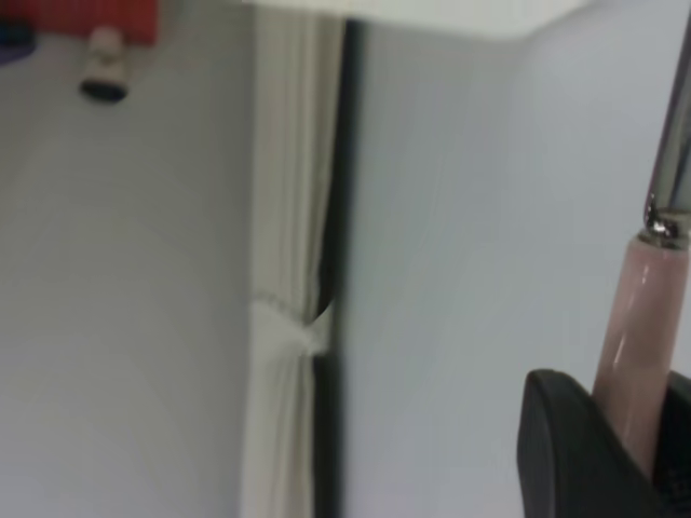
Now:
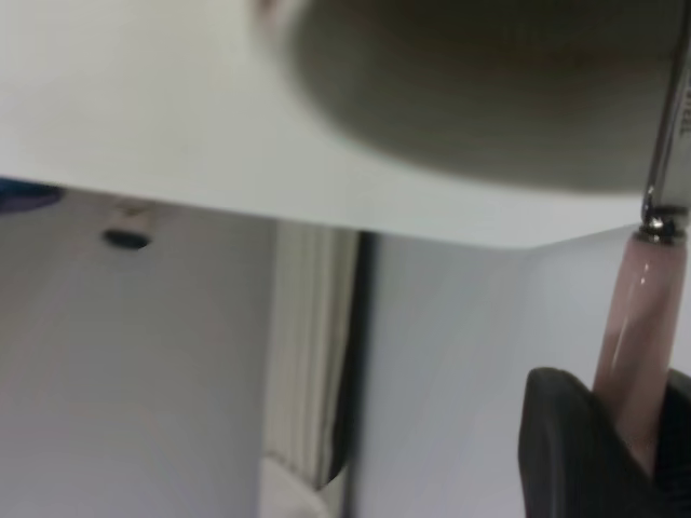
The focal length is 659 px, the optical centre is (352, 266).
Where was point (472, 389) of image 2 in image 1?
[457, 204]
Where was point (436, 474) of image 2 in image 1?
[421, 289]
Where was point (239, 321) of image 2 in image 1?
[221, 175]
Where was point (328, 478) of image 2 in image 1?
[316, 314]
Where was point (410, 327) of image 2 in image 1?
[395, 161]
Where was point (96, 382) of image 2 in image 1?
[84, 234]
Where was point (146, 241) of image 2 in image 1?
[123, 91]
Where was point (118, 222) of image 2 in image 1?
[95, 71]
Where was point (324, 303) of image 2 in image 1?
[308, 148]
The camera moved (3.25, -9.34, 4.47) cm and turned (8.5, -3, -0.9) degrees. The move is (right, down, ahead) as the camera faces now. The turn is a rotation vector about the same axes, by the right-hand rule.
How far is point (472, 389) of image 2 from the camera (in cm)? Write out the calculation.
In image 1: (457, 204)
Lens distortion: small
With the camera's turn undone = (457, 204) rotated by (-8.5, 3, 0.9) degrees = (493, 304)
Shift in y = 304 - 389 = -85 px
Pixels from centre = 304 - 266 = 38 px
Depth = (focal length * move down - pixels from centre * move ahead) / shift = (659 * (-9.34) - 38 * 4.47) / (-85) = (-6155.06 - 169.86) / (-85) = -6324.92 / (-85) = 74.4 cm
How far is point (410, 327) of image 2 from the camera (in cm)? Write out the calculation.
In image 1: (395, 161)
Lens distortion: small
With the camera's turn undone = (395, 161) rotated by (-8.5, 3, 0.9) degrees = (430, 260)
Shift in y = 260 - 327 = -67 px
Pixels from centre = 260 - 266 = -6 px
Depth = (focal length * move down - pixels from centre * move ahead) / shift = (659 * (-9.34) - (-6) * 4.47) / (-67) = (-6155.06 - (-26.82)) / (-67) = -6128.24 / (-67) = 91.5 cm
